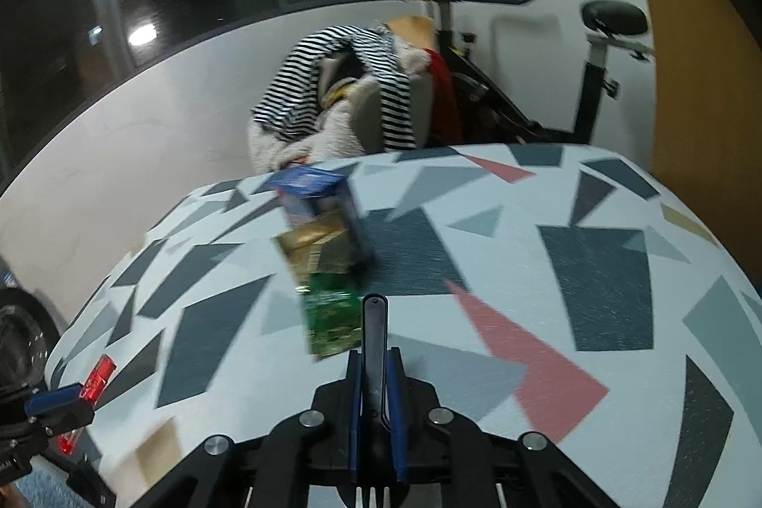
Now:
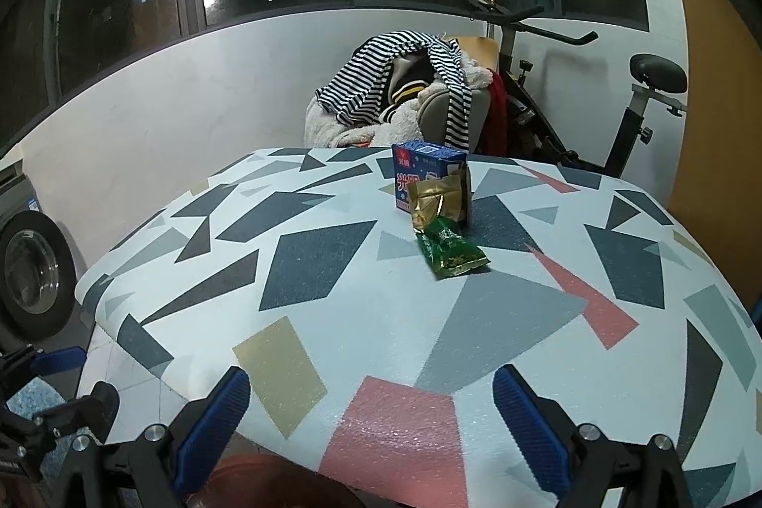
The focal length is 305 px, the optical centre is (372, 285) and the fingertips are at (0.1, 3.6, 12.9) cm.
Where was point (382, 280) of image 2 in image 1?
[258, 366]
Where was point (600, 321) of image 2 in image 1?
[543, 401]
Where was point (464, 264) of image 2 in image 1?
[349, 334]
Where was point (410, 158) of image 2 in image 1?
[286, 196]
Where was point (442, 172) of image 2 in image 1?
[313, 211]
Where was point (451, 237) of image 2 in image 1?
[328, 302]
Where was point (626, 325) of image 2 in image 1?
[588, 397]
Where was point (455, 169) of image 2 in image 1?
[332, 202]
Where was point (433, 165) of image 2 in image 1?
[299, 205]
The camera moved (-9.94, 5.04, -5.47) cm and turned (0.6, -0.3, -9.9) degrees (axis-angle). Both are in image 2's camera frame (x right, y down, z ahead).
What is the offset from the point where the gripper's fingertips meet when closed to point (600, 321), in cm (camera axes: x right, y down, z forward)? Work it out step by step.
In image 1: (543, 401)
Lens distortion: too large to triangulate
Depth ≈ 19.0 cm
Right of the camera ≈ 18.0 cm
Down from the camera ≈ 2.9 cm
Offset = (right, down, depth) - fingertips = (18.0, 2.9, 19.0) - (0.1, 3.6, 12.9) = (17.9, -0.7, 6.1) cm
If I closed now, would that point be between the fingertips? no
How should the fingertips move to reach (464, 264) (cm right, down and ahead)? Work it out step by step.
In image 1: (349, 334)
Lens distortion: small
With the camera's turn undone = (349, 334) rotated by (-0.6, 0.3, 9.9) degrees = (342, 333)
Disparity in x = 342 - 464 = -122 px
Pixels from centre = 342 - 372 = -30 px
Depth = (focal length × move right - pixels from centre × move ahead) / disparity = (305 × (-9.94) - (-30) × (-5.47)) / (-122) = (-3031.7 - 164.1) / (-122) = -3195.8 / (-122) = 26.2 cm
Right of the camera ≈ 8.1 cm
Down from the camera ≈ -1.8 cm
Offset = (right, down, depth) - fingertips = (8.1, -1.8, 26.2) - (0.1, 3.6, 12.9) = (8.0, -5.4, 13.3) cm
If I closed now, would that point be between the fingertips? no
